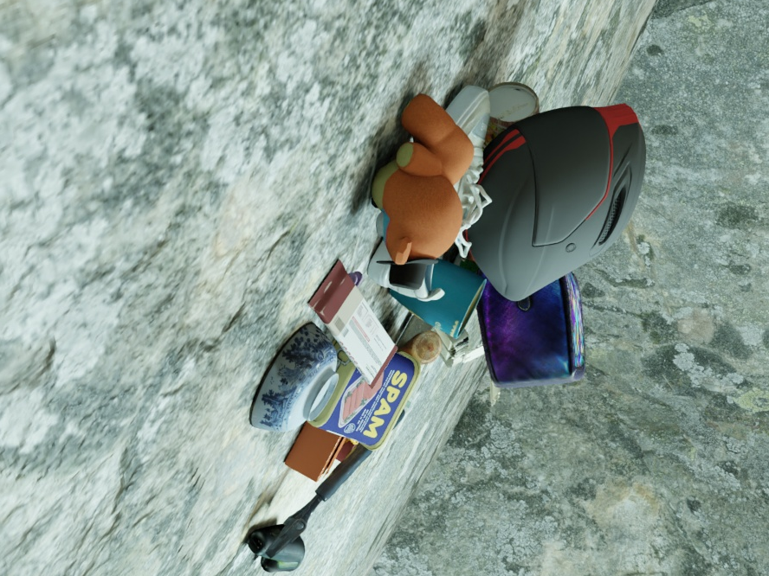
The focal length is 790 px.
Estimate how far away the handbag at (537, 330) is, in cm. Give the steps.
Edge pixels: (565, 275), (565, 383)
Actual size ≈ 15.4 cm
Apparent size = 383 - 275 = 108 px
Depth = focal length * actual size / apparent size = 790 * 15.4 / 108 = 112.6 cm
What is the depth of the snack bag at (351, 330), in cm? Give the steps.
Edge pixels: (322, 280), (386, 366)
Actual size ≈ 10.7 cm
Apparent size = sqrt((386 - 322)^2 + (366 - 280)^2) = 107 px
Depth = focal length * actual size / apparent size = 790 * 10.7 / 107 = 79.0 cm
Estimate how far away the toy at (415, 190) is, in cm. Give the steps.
Edge pixels: (426, 94), (399, 266)
Actual size ≈ 16.2 cm
Apparent size = sqrt((426 - 399)^2 + (266 - 94)^2) = 174 px
Depth = focal length * actual size / apparent size = 790 * 16.2 / 174 = 73.6 cm
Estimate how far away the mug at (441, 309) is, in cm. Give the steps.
Edge pixels: (390, 291), (461, 331)
Actual size ≈ 10.5 cm
Apparent size = sqrt((461 - 390)^2 + (331 - 291)^2) = 81 px
Depth = focal length * actual size / apparent size = 790 * 10.5 / 81 = 102.4 cm
